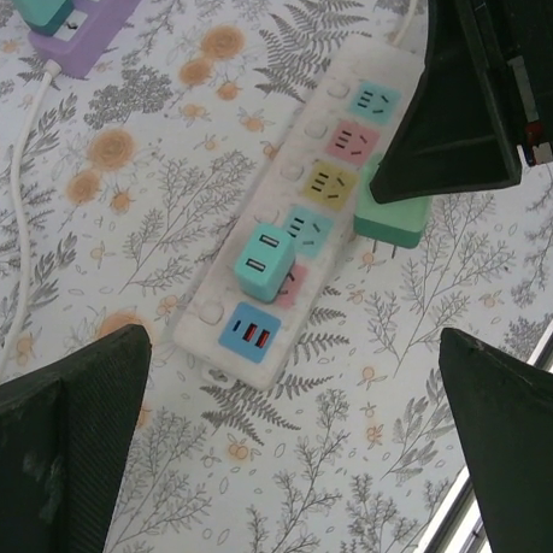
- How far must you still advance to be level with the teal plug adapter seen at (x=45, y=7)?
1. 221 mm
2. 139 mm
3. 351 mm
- 3. 351 mm
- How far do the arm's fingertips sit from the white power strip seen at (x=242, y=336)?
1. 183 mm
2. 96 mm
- 1. 183 mm
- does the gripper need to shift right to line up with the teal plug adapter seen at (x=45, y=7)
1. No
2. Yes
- 1. No
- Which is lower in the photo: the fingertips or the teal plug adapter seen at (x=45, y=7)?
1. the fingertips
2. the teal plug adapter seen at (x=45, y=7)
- 1. the fingertips
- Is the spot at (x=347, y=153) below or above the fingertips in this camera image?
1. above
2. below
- 1. above
